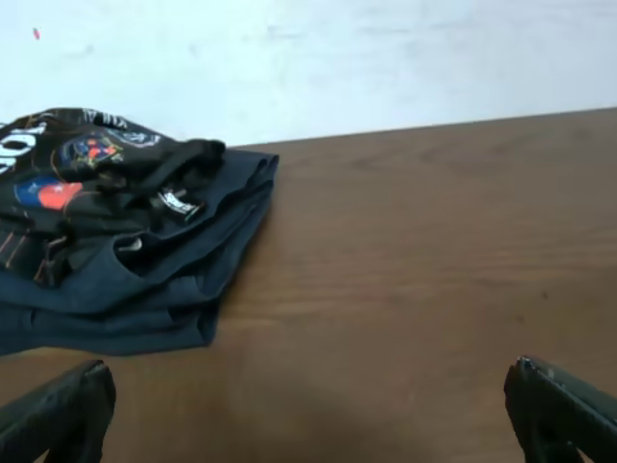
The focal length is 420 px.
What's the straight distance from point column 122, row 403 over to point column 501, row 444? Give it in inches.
9.4

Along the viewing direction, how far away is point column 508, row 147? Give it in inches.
22.1

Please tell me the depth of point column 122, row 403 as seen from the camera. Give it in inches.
10.8

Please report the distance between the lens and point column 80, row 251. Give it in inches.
10.5

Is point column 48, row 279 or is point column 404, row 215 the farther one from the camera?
point column 404, row 215

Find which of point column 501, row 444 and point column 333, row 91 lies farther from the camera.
point column 333, row 91

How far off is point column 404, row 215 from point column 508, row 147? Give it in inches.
9.1

